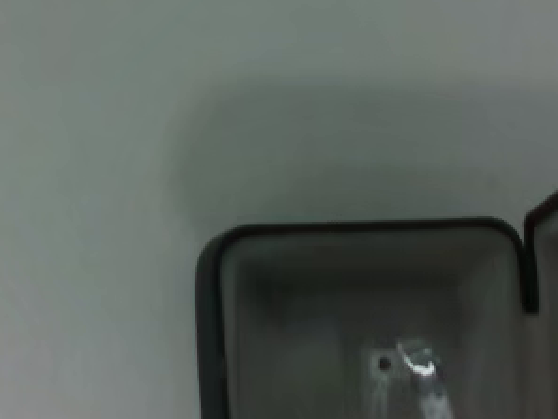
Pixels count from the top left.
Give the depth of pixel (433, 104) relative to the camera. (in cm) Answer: 24.6cm
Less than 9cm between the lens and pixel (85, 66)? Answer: nope
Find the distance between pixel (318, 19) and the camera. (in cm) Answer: 24.0cm
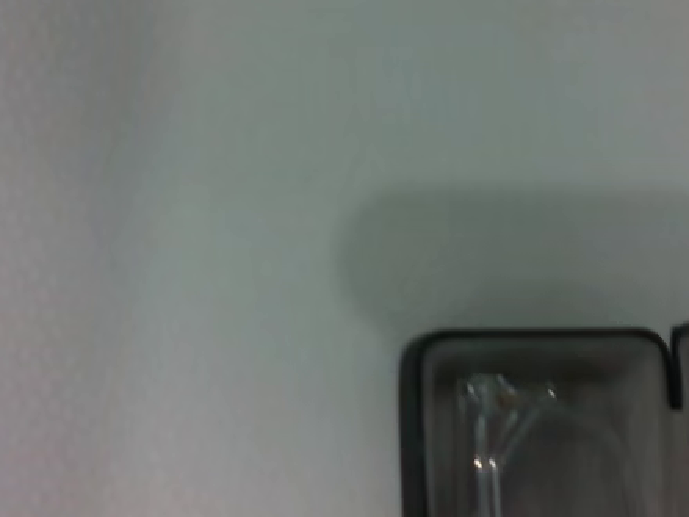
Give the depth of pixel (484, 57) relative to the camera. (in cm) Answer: 24.3cm
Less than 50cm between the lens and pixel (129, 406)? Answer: yep
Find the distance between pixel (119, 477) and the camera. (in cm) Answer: 21.6cm
